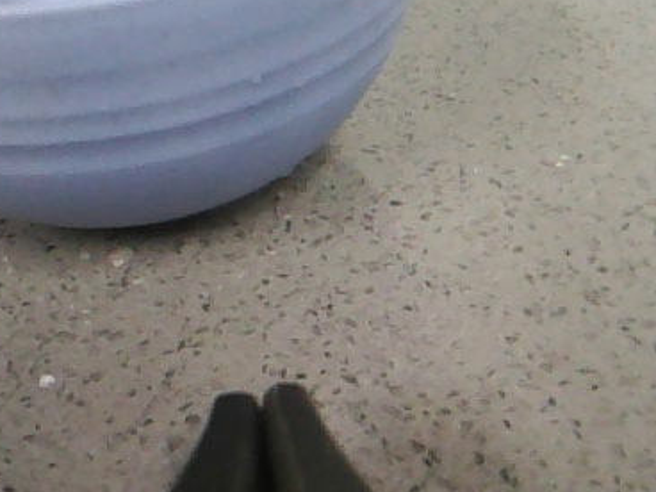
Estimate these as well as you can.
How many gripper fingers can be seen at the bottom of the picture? Two gripper fingers can be seen.
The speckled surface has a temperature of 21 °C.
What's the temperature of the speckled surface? 21 °C
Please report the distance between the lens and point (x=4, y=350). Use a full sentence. From the lens, point (x=4, y=350) is about 177 mm away.
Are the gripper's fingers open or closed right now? The gripper is closed, with its two dark fingers together.
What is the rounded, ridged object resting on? a speckled grey-beige surface
